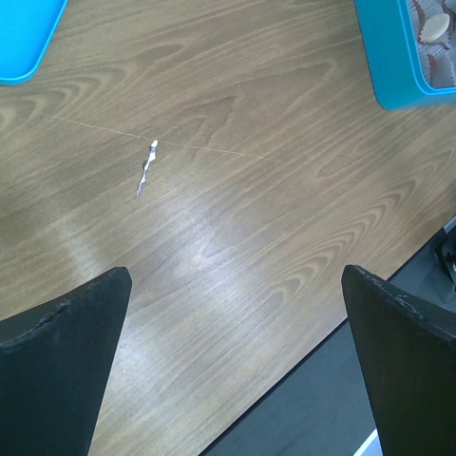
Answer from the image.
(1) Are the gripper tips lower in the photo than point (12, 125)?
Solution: yes
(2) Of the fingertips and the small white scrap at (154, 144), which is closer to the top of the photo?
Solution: the small white scrap at (154, 144)
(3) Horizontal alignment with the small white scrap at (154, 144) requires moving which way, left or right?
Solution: left
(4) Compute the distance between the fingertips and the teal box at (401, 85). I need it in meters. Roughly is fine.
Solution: 0.35m
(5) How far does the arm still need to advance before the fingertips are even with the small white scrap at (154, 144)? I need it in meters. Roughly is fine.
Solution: 0.16m
